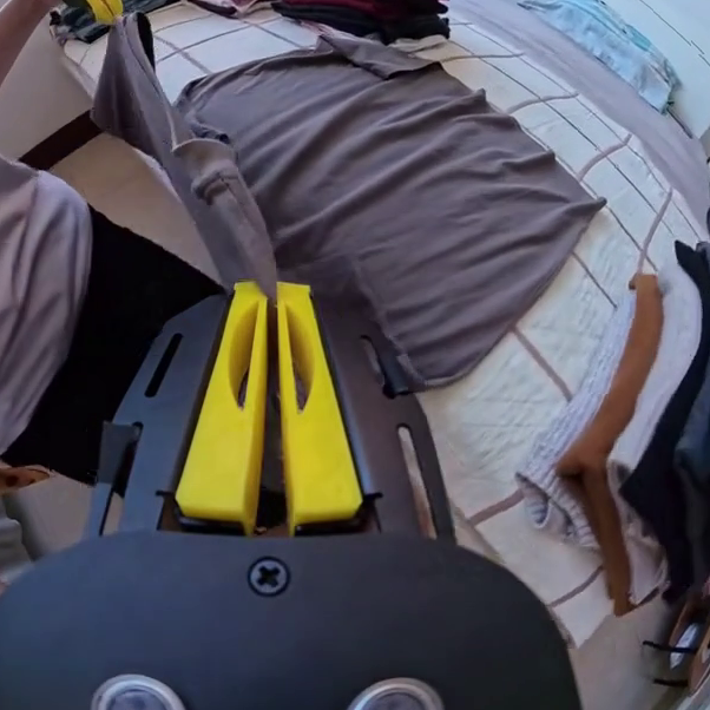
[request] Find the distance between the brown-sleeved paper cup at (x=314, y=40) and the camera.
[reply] I can't tell, because I don't see any brown-sleeved paper cup.
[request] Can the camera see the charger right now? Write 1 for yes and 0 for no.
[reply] 0
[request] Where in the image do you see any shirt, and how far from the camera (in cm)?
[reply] (x=382, y=165), 38.0 cm
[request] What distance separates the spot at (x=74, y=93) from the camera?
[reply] 72.8 cm
